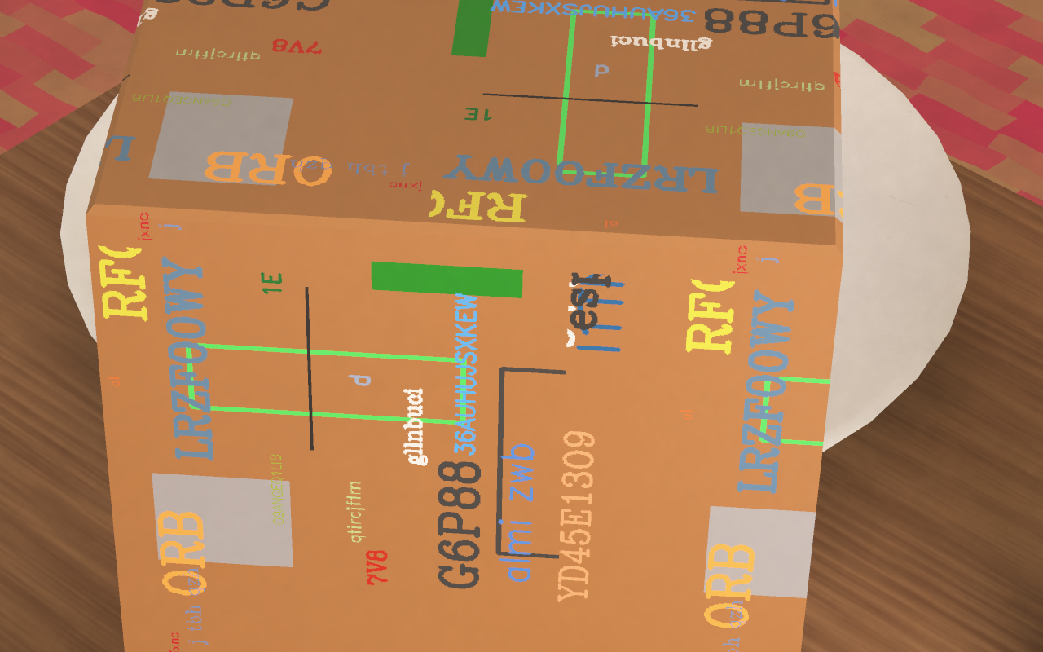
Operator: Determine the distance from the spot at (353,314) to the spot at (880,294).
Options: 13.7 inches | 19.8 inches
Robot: 13.7 inches
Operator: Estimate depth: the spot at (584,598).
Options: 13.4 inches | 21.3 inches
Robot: 13.4 inches
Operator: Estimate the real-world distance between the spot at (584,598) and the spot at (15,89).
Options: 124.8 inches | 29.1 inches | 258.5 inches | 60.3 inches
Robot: 60.3 inches
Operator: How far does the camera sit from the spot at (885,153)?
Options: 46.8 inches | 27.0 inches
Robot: 27.0 inches
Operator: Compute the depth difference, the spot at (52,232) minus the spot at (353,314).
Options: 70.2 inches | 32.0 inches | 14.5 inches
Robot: 14.5 inches
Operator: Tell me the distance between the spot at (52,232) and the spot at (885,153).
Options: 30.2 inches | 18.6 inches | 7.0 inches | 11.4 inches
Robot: 7.0 inches
